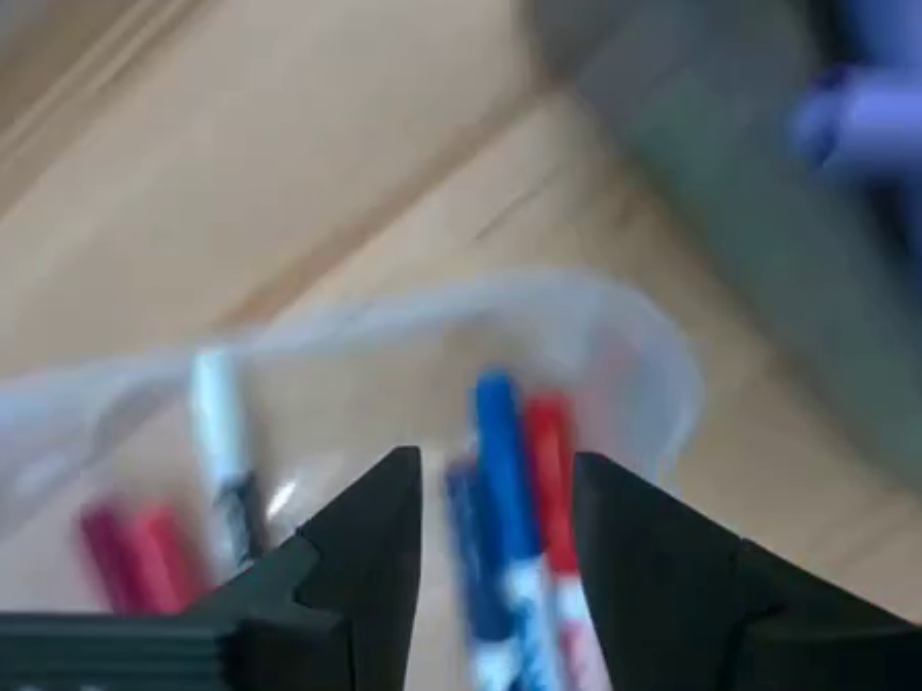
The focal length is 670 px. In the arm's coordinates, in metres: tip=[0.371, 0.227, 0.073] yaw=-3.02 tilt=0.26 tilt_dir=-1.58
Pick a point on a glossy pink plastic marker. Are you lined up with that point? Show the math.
Glossy pink plastic marker: pixel (547, 415)
Going straight down, the gripper lands at: (485, 433)
Offset right in the image ≈ 0.015 m
Offset up in the image ≈ 0.003 m
Image right, in the arm's axes = (cos(yaw), sin(yaw)) = (cos(-3.02), sin(-3.02)) = (-0.993, -0.121)
Image up, in the arm's axes = (-sin(yaw), cos(yaw)) = (0.121, -0.993)
Move = offset right * image right + offset up * image up = 0.015 * (-0.993, -0.121) + 0.003 * (0.121, -0.993) = (-0.015, -0.005) m
New position = tip + move = (0.371, 0.227) + (-0.015, -0.005) = (0.356, 0.222) m
Length of the move = sqrt((-0.015)^2 + (-0.005)^2) = 0.016 m
Lined up (within 0.02 m)? 0.016 < 0.02, so yes
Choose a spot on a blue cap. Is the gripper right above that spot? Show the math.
Blue cap: pixel (506, 467)
Going straight down, the gripper lands at: (485, 433)
Offset right in the image ≈ 0.005 m
Offset up in the image ≈ -0.009 m
Image right, in the arm's axes = (cos(yaw), sin(yaw)) = (cos(-3.02), sin(-3.02)) = (-0.993, -0.121)
Image up, in the arm's axes = (-sin(yaw), cos(yaw)) = (0.121, -0.993)
Move = offset right * image right + offset up * image up = 0.005 * (-0.993, -0.121) + (-0.009) * (0.121, -0.993) = (-0.006, 0.008) m
New position = tip + move = (0.371, 0.227) + (-0.006, 0.008) = (0.365, 0.235) m
Length of the move = sqrt((-0.006)^2 + 0.008^2) = 0.010 m
Lined up (within 0.02 m)? 0.010 < 0.02, so yes
